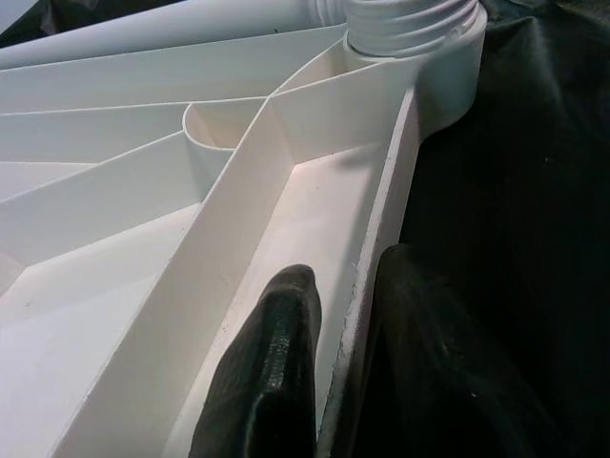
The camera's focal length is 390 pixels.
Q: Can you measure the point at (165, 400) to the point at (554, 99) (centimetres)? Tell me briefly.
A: roughly 19.1 centimeters
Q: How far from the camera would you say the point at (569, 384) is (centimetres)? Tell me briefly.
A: Somewhere near 9.5 centimeters.
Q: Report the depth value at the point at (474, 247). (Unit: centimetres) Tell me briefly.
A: About 13.1 centimeters from the camera.
